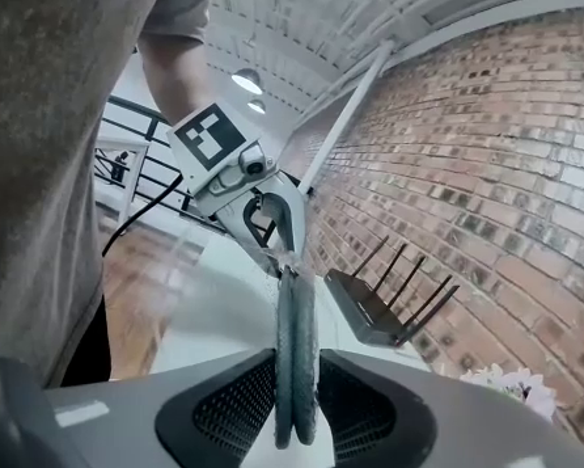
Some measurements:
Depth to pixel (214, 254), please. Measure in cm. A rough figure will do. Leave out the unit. 41
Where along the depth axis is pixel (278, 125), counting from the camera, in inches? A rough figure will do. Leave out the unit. 179
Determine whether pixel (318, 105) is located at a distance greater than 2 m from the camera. yep
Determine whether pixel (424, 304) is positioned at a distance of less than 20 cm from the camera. nope
